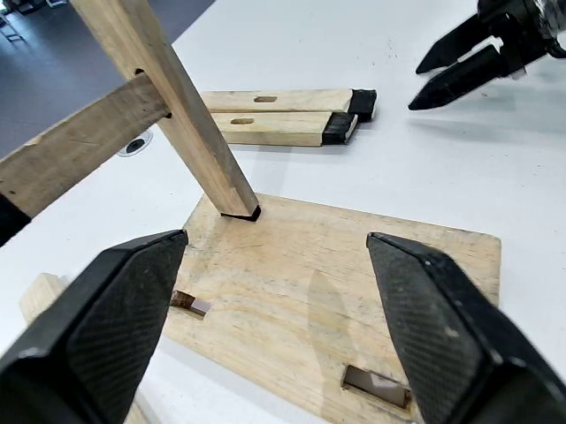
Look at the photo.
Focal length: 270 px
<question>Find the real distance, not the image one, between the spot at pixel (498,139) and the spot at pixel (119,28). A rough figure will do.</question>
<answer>31 cm</answer>
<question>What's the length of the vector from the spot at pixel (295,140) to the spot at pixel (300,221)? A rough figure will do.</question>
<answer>Around 12 cm, point to point.</answer>
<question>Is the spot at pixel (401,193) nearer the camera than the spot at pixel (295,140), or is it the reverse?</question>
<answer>I'd say the spot at pixel (401,193).</answer>
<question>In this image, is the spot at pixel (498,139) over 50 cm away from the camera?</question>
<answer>Nope</answer>
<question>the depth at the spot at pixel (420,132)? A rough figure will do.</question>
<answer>27 cm or so.</answer>
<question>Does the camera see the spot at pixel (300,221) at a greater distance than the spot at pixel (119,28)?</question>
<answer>Yep</answer>
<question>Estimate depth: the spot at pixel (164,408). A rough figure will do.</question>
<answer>I'd say 19 cm.</answer>
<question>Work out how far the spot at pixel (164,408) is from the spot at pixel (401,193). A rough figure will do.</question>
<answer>Somewhere around 25 cm.</answer>
